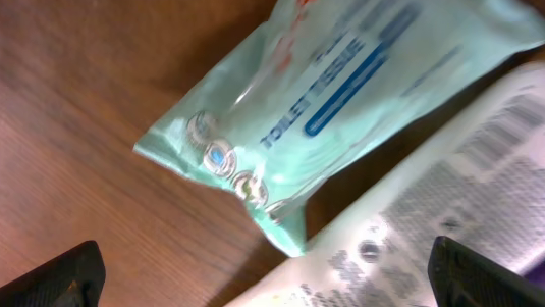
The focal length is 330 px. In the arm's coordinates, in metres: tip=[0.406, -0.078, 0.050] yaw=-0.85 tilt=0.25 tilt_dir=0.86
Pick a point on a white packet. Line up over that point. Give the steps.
White packet: pixel (490, 187)
Spot straight below the gripper: (268, 225)
Gap right in the image ≈ 0.069 m
Gap up in the image ≈ 0.018 m
Image right, in the arm's axes = (cos(yaw), sin(yaw)) = (cos(-0.85), sin(-0.85)) = (0.660, -0.751)
Image up, in the arm's axes = (-sin(yaw), cos(yaw)) = (0.751, 0.660)
Move = gap right × image right + gap up × image up = 0.069 × (0.660, -0.751) + 0.018 × (0.751, 0.660) = (0.059, -0.040) m
New position = tip + move = (0.406, -0.078) + (0.059, -0.040) = (0.465, -0.118) m
Length of the move = √(0.059² + (-0.040)²) = 0.071 m
Already lined up (within 0.02 m)? 0.071 ≥ 0.02, so no
